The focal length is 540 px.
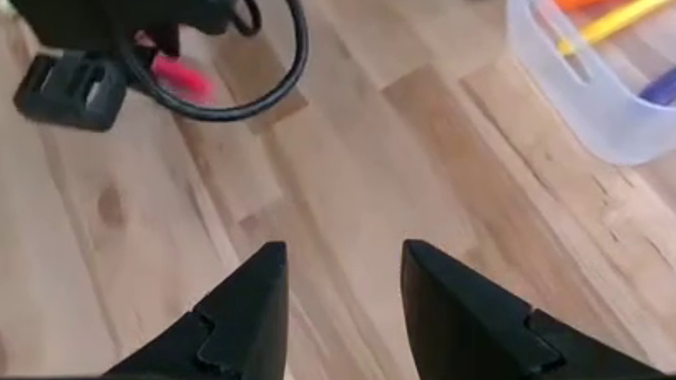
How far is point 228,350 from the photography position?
6.4cm

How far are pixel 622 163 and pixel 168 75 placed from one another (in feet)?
0.981

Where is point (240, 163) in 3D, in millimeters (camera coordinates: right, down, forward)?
(-66, -18, 356)

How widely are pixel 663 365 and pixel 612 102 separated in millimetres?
132

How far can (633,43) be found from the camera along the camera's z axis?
0.337 m

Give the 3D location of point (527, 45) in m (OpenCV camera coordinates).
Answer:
(0.111, -0.086, 0.323)

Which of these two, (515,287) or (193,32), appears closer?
(515,287)

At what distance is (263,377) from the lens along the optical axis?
0.075m

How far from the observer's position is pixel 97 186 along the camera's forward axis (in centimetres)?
36.9

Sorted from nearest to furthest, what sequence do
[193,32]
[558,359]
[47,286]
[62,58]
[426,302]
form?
1. [558,359]
2. [426,302]
3. [62,58]
4. [47,286]
5. [193,32]

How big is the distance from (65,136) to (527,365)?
15.85 inches

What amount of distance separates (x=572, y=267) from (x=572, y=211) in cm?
3.2

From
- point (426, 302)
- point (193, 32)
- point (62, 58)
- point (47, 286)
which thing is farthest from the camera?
point (193, 32)

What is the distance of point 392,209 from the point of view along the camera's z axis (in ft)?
1.073

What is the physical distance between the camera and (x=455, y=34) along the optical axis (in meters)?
0.363

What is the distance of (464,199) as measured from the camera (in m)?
0.323

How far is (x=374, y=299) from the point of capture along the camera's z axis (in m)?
0.311

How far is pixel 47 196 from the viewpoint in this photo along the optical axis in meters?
0.373

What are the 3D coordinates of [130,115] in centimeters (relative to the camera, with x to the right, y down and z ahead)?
(-15.4, -5.5, 38.6)

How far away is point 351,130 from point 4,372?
0.890 feet

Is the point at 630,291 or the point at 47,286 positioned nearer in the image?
the point at 630,291

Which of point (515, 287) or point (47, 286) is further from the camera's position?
point (47, 286)

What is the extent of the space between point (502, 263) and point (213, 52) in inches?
9.79
